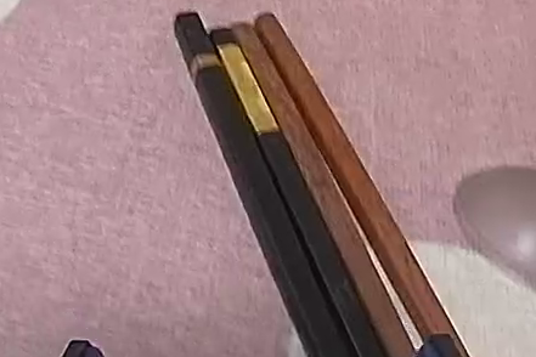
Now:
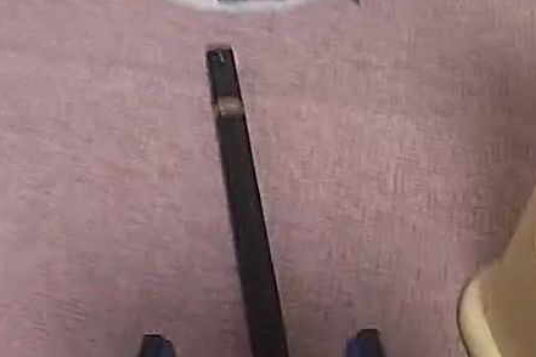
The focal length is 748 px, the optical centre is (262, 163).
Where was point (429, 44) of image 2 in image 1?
out of view
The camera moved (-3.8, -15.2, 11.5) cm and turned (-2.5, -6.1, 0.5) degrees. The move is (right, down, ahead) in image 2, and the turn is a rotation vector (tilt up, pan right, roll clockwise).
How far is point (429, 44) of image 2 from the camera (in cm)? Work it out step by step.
In image 1: out of view, so can't triangulate
Estimated depth ~ 20.5 cm
